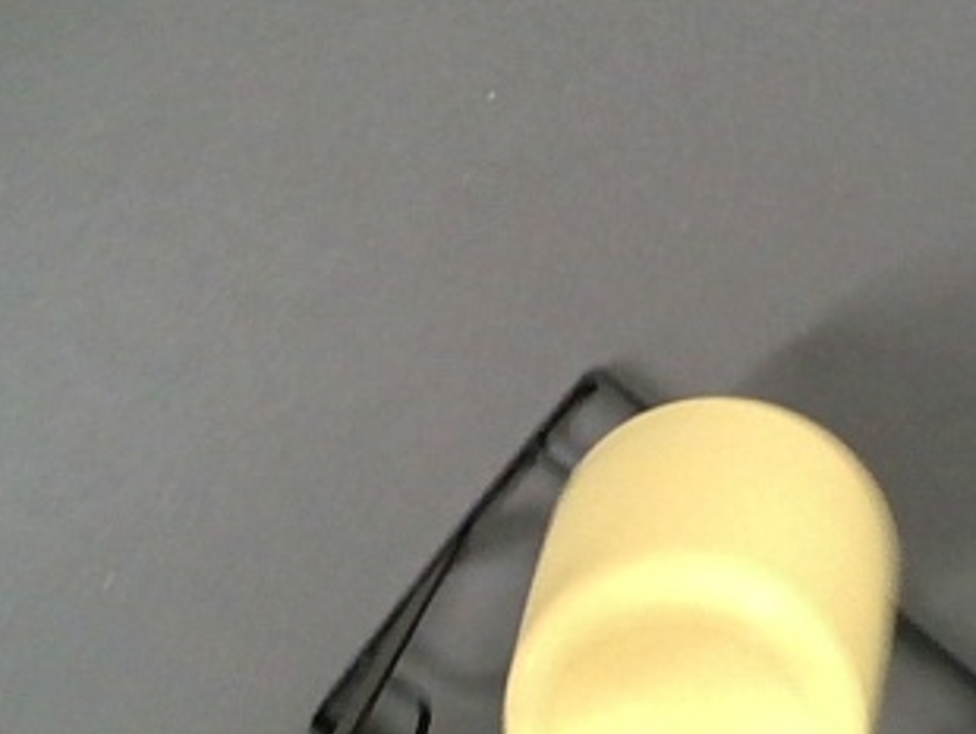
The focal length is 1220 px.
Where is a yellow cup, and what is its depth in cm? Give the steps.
Pixel: (709, 612)
Edge pixels: (524, 616), (879, 683)
Size in the image = √((879 - 524)² + (683 - 616)²) = 361 px
Physical size ≈ 5.9 cm
Distance from the camera = focal length · physical size / size in the image = 1220 · 5.9 / 361 = 19.9 cm
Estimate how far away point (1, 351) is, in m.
0.34
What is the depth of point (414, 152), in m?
0.33
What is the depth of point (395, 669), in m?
0.35
